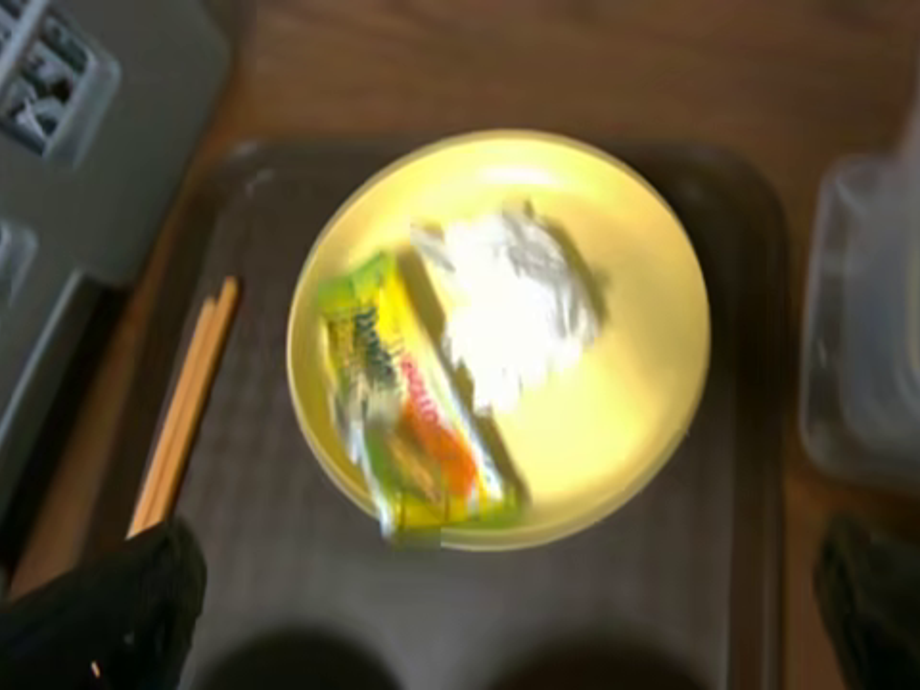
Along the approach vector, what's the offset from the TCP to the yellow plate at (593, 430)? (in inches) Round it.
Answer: approximately 6 in
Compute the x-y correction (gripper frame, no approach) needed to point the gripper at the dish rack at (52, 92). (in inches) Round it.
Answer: 8 in left / 2 in up
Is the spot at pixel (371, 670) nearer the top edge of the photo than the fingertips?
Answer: no
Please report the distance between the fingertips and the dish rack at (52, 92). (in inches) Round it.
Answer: approximately 12 in
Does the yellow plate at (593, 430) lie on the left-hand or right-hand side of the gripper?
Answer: right
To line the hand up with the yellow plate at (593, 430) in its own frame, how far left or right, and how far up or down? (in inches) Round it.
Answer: 2 in right / 3 in down
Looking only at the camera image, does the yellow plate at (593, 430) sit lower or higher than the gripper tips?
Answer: higher
